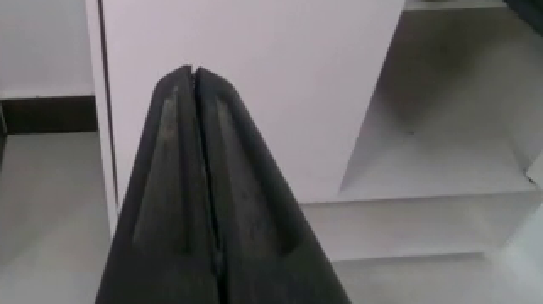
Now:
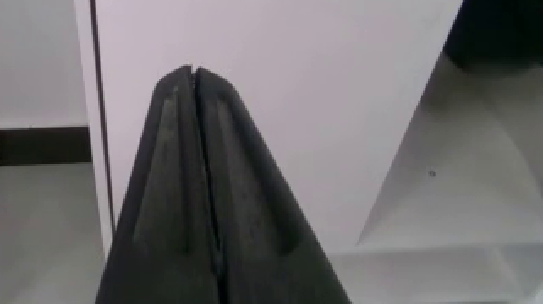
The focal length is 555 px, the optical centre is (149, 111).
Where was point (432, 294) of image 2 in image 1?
[412, 247]
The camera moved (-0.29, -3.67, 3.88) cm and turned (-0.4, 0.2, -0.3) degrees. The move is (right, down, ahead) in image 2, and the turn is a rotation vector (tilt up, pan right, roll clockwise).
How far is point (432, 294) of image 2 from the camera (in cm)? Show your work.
Match in image 1: (412, 247)
Lens distortion: small
Corrected for the turn = (412, 247) rotated by (0.4, -0.2, 0.3) degrees = (408, 244)
Shift in y = 244 - 294 = -50 px
Pixels from centre = 244 - 111 = 133 px
Depth = (focal length · move down - pixels from centre · move ahead) / shift = (555 · (-3.67) - 133 · 3.88) / (-50) = (-2036.85 - 516.04) / (-50) = -2552.89 / (-50) = 51.1 cm
